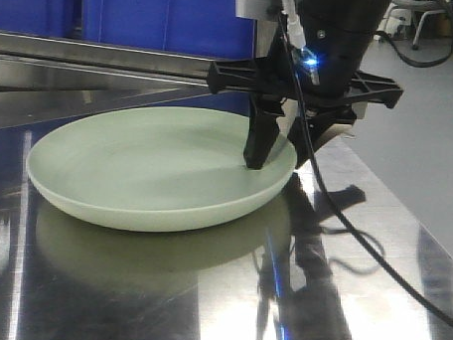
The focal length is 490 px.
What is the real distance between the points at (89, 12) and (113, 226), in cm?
52.3
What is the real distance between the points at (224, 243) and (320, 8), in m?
0.176
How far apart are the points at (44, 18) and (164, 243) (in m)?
0.620
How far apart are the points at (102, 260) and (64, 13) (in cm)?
61.9
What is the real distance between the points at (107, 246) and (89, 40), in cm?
48.5
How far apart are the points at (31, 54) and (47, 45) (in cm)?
2.9
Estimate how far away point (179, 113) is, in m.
0.517
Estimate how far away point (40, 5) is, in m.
0.827
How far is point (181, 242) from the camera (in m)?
0.348
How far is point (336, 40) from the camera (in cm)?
33.9
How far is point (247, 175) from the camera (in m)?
0.424
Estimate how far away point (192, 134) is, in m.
0.508
